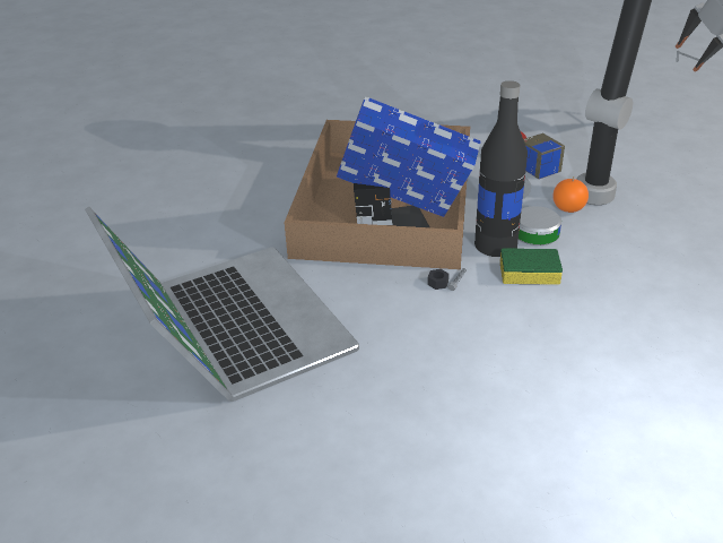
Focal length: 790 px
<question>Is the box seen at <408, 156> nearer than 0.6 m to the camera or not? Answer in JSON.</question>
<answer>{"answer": false}</answer>
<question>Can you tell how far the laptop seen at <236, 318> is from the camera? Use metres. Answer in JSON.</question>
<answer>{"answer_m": 1.23}</answer>
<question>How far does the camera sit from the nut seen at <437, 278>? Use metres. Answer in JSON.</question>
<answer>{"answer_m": 1.29}</answer>
